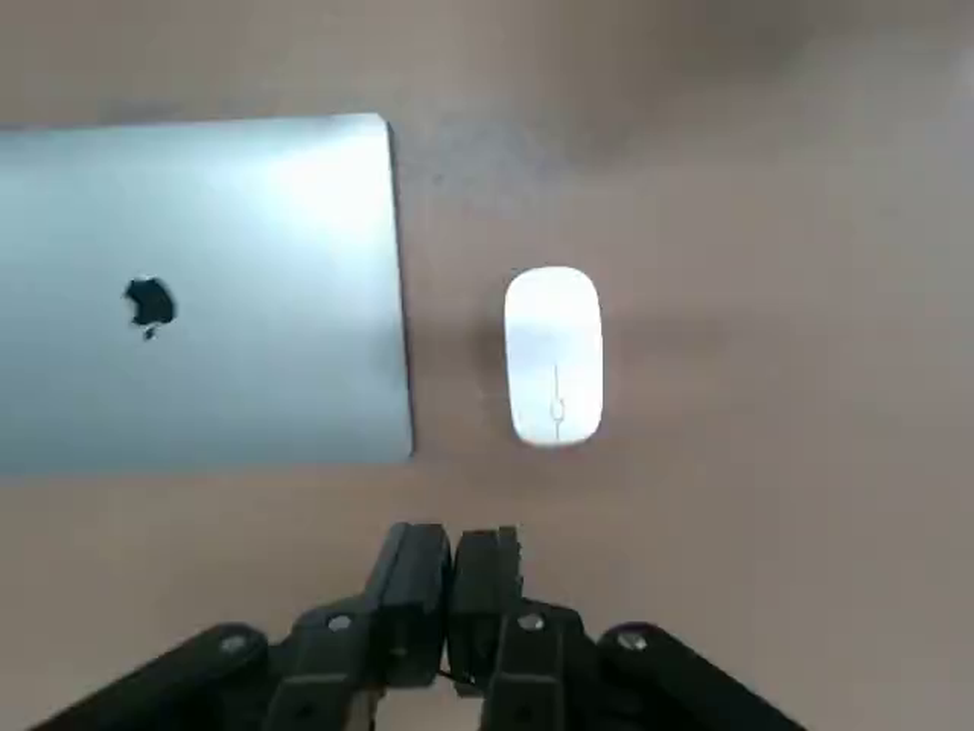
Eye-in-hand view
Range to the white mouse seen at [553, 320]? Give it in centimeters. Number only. 36.1
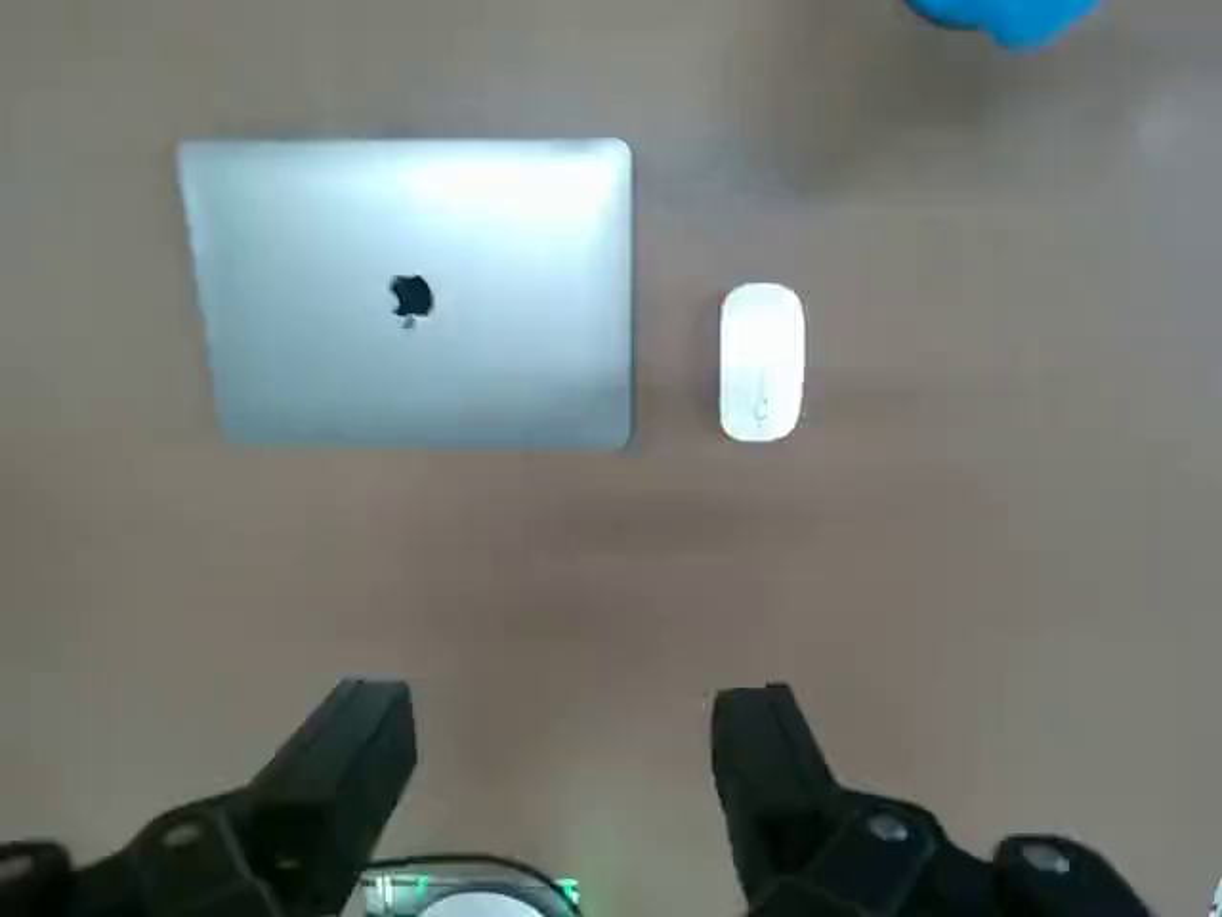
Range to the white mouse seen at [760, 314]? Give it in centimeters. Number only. 51.5
